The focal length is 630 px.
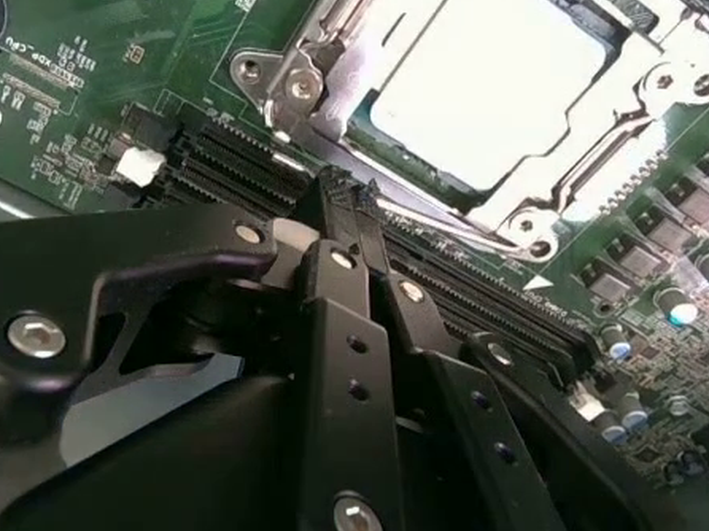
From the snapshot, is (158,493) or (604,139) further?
(604,139)

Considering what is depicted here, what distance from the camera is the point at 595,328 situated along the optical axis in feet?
0.659

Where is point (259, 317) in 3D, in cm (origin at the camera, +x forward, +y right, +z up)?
(11.1, -1.7, -0.9)

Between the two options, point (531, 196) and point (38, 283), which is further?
point (531, 196)

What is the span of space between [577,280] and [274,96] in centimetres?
10.3

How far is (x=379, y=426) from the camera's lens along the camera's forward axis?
79 millimetres

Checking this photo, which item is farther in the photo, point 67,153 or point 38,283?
point 67,153

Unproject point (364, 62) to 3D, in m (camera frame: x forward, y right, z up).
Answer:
(0.143, 0.002, 0.046)

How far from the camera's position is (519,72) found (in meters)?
0.146

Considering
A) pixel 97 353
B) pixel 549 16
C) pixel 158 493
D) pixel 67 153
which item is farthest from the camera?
pixel 67 153

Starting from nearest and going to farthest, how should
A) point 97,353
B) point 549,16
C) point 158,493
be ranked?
point 158,493 < point 97,353 < point 549,16

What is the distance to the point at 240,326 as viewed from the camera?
0.110m

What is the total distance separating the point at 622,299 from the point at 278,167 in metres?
0.110

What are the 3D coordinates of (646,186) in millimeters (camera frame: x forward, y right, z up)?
(173, 77, 21)

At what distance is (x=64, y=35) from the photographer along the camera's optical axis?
5.60 inches

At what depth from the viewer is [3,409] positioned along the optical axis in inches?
2.45

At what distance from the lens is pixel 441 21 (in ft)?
0.451

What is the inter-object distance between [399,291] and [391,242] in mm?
53

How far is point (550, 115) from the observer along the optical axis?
153 millimetres

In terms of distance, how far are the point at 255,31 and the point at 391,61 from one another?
0.107ft

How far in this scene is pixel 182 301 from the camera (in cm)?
10.4

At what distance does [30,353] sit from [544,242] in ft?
0.487

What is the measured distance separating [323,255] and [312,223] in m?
0.027
